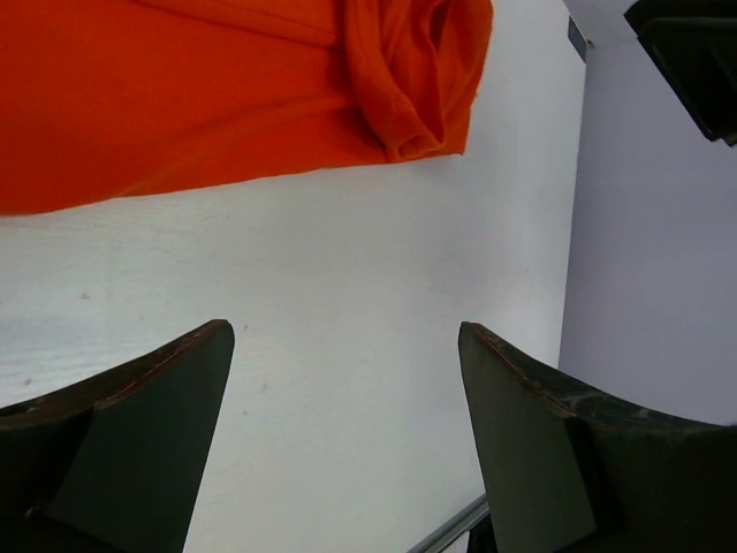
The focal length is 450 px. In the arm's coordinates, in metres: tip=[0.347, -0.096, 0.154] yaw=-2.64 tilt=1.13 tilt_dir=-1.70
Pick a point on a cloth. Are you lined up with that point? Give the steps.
Cloth: pixel (131, 97)
Going straight down, the gripper lands at: (149, 301)
Gap right in the picture ≈ -0.011 m
Gap up in the picture ≈ 0.099 m
Picture right, in the arm's axes = (cos(yaw), sin(yaw)) = (cos(-2.64), sin(-2.64)) = (-0.877, -0.481)
Picture up, in the arm's axes = (-sin(yaw), cos(yaw)) = (0.481, -0.877)
Move = gap right · picture right + gap up · picture up = -0.011 · (-0.877, -0.481) + 0.099 · (0.481, -0.877) = (0.057, -0.082) m
New position = tip + move = (0.347, -0.096) + (0.057, -0.082) = (0.404, -0.178) m
Length of the move = √(0.057² + (-0.082)²) = 0.100 m
Lined up (within 0.02 m)? 0.100 ≥ 0.02, so no
